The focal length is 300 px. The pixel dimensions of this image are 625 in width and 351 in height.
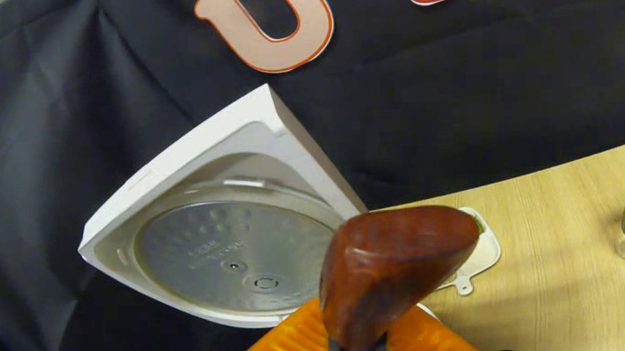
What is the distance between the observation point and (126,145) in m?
0.780

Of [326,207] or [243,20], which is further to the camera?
[243,20]

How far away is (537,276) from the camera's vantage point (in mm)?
293

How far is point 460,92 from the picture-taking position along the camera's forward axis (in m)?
0.461

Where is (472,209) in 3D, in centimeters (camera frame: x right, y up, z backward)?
(29.2, -7.6, -47.8)

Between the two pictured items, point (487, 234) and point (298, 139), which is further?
point (487, 234)

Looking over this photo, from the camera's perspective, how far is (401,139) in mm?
581

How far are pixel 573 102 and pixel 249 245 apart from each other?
588 millimetres

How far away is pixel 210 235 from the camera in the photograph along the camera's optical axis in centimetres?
18.1

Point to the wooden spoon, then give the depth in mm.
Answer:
(392, 266), 61 mm

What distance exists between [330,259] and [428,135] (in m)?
0.541

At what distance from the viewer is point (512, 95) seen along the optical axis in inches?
16.61

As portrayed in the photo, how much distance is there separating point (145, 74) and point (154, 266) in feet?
2.155

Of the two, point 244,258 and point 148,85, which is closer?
point 244,258

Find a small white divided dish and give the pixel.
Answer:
(474, 256)

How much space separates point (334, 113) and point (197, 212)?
18.91 inches

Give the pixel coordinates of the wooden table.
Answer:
(588, 280)

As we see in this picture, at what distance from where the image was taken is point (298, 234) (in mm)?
185

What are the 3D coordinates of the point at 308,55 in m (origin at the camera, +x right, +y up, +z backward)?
(-0.013, 0.264, -0.524)

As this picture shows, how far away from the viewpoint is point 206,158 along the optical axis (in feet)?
0.456
